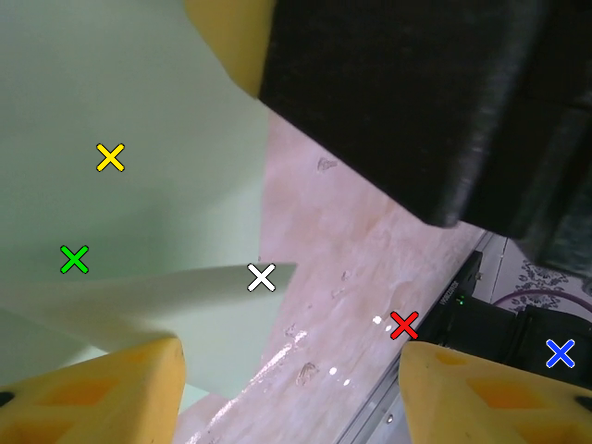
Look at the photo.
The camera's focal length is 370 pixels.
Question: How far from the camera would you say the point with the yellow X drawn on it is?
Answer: roughly 86 millimetres

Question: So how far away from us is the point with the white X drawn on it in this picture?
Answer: roughly 138 millimetres

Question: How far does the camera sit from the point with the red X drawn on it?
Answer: roughly 318 millimetres

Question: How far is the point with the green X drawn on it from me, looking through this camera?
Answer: roughly 87 millimetres

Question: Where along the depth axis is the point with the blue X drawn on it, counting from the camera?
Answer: roughly 292 millimetres

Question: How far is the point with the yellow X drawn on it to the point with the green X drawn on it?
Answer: roughly 26 millimetres

